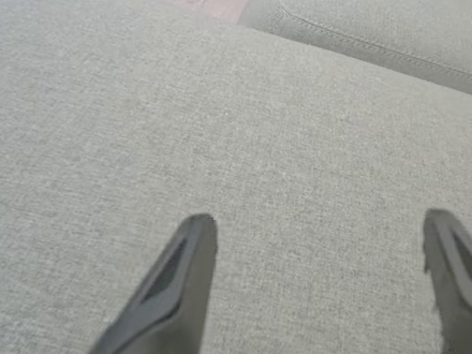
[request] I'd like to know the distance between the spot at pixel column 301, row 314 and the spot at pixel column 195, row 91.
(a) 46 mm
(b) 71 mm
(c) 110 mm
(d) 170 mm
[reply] (d) 170 mm
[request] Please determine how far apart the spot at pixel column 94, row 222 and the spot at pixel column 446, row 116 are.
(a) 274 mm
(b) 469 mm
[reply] (a) 274 mm
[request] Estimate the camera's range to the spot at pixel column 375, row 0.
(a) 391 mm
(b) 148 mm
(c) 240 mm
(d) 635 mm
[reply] (d) 635 mm
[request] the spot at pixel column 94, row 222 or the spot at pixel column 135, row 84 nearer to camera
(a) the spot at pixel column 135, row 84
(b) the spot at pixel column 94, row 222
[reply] (b) the spot at pixel column 94, row 222
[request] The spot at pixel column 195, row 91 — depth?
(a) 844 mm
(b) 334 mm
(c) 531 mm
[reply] (b) 334 mm
